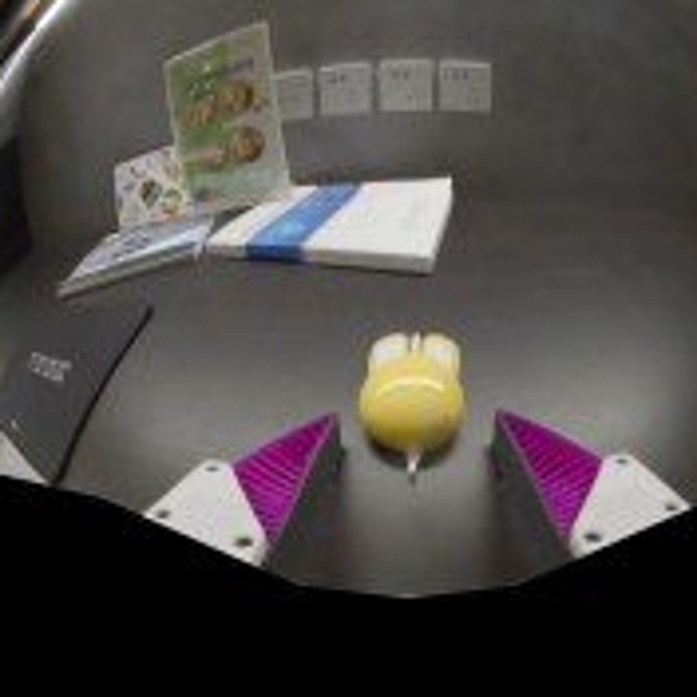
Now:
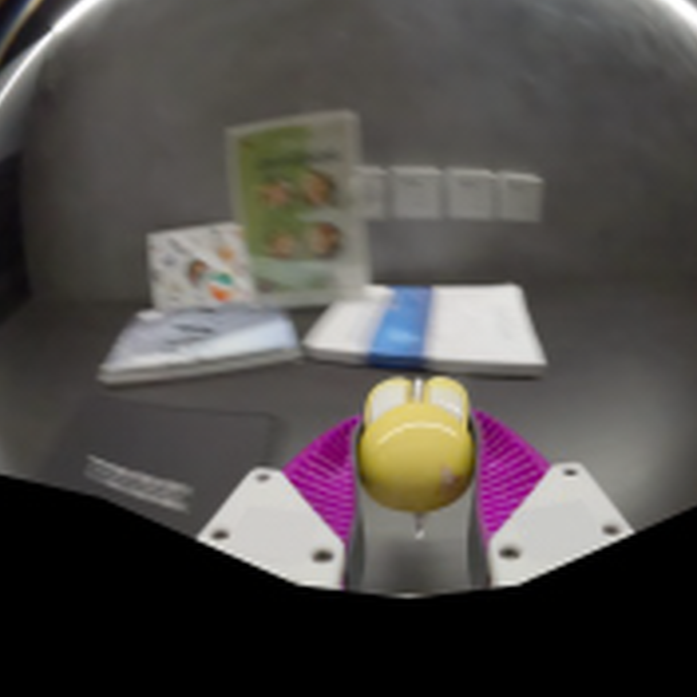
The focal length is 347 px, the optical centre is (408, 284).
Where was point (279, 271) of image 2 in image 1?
[211, 179]
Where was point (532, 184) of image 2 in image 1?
[478, 70]
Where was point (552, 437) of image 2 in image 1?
hidden
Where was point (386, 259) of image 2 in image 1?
[318, 159]
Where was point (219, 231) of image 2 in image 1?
[168, 152]
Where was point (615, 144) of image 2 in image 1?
[587, 34]
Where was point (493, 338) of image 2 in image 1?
[389, 229]
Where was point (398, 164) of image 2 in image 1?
[326, 65]
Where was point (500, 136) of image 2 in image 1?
[437, 24]
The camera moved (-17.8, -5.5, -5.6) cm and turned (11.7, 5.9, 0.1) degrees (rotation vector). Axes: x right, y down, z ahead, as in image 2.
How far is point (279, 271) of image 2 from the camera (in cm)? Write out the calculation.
Match in image 1: (211, 179)
Lens distortion: too large to triangulate
Estimated depth ~ 55.5 cm
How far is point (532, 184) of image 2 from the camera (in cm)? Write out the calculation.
Match in image 1: (478, 70)
Lens distortion: too large to triangulate
Estimated depth ~ 63.0 cm
